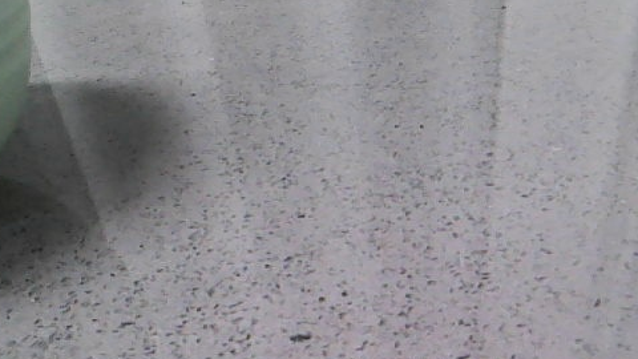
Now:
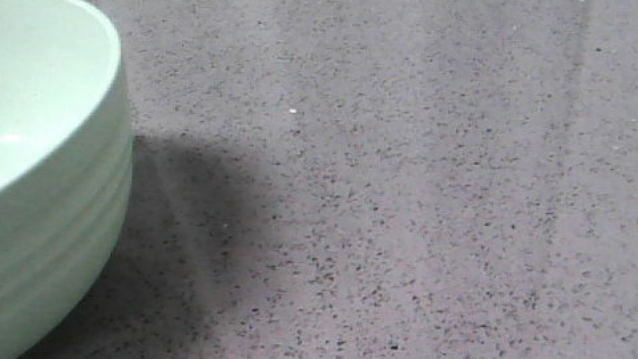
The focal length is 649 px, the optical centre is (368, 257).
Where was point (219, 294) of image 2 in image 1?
[125, 187]
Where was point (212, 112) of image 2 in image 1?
[129, 63]
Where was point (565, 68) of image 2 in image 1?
[473, 20]
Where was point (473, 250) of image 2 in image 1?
[382, 144]
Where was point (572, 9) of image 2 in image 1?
out of view
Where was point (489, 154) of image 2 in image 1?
[400, 79]
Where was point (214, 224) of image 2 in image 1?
[124, 138]
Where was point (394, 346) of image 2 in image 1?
[300, 213]
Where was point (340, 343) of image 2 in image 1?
[247, 215]
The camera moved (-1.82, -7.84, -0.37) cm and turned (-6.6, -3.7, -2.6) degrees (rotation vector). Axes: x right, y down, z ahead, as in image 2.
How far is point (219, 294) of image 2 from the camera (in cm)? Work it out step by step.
Same point in image 1: (125, 187)
Lens distortion: small
With the camera's turn undone = (125, 187) rotated by (6.6, 3.7, 2.6) degrees = (172, 102)
Parallax in y = 102 − 294 = -192 px
Pixels from centre = 102 − 257 = -155 px
Depth = (focal length × move down − pixels from centre × move ahead) ÷ parallax = (649 × (-7.84) − (-155) × (-0.37)) ÷ (-192) = (-5088.16 − 57.35) ÷ (-192) = -5145.51 ÷ (-192) = 26.8 cm
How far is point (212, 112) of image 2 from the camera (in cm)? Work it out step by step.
Same point in image 1: (129, 63)
Lens distortion: small
With the camera's turn undone = (129, 63) rotated by (6.6, 3.7, 2.6) degrees = (177, -27)
Parallax in y = -27 − 112 = -139 px
Pixels from centre = -27 − 257 = -284 px
Depth = (focal length × move down − pixels from centre × move ahead) ÷ parallax = (649 × (-7.84) − (-284) × (-0.37)) ÷ (-139) = (-5088.16 − 105.08) ÷ (-139) = -5193.24 ÷ (-139) = 37.4 cm
